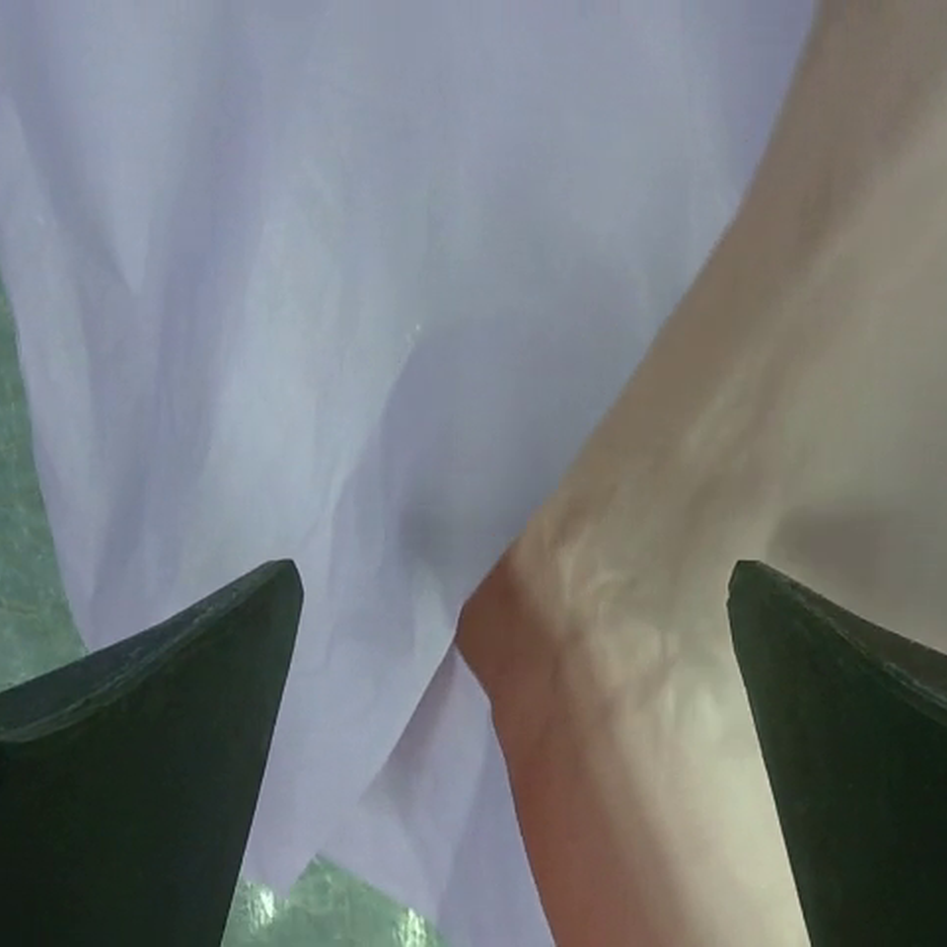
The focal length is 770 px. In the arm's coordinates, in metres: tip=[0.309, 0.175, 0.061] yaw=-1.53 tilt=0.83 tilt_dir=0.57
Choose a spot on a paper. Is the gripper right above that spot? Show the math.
Paper: at (344, 257)
Spot straight below the gripper: (598, 536)
Gap right in the image ≈ -0.077 m
Gap up in the image ≈ 0.069 m
Image right, in the arm's axes = (cos(yaw), sin(yaw)) = (cos(-1.53), sin(-1.53)) = (0.041, -0.999)
Image up, in the arm's axes = (-sin(yaw), cos(yaw)) = (0.999, 0.041)
Move = gap right * image right + gap up * image up = -0.077 * (0.041, -0.999) + 0.069 * (0.999, 0.041) = (0.066, 0.080) m
New position = tip + move = (0.309, 0.175) + (0.066, 0.080) = (0.375, 0.255) m
Distance to move = sqrt(0.066^2 + 0.080^2) = 0.104 m
Lined up (within 0.02 m)? 0.104 >= 0.02, so no
